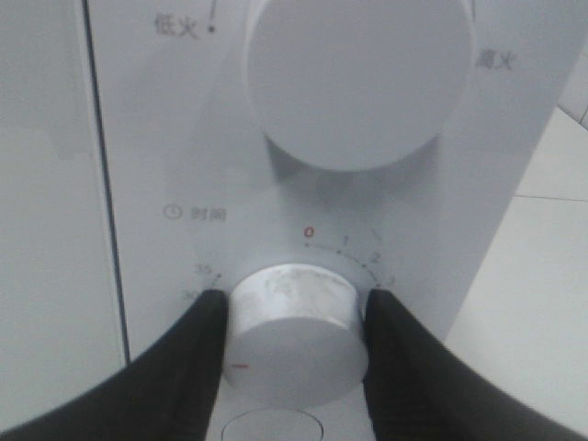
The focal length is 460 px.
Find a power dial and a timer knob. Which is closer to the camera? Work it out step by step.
Power dial: at (358, 77), depth ~ 7.2 cm
Timer knob: at (292, 339), depth ~ 10.4 cm
Comparison: 7.2 < 10.4
Closer to the camera: power dial
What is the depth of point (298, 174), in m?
0.098
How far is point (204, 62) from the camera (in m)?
0.085
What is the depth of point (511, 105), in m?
0.094
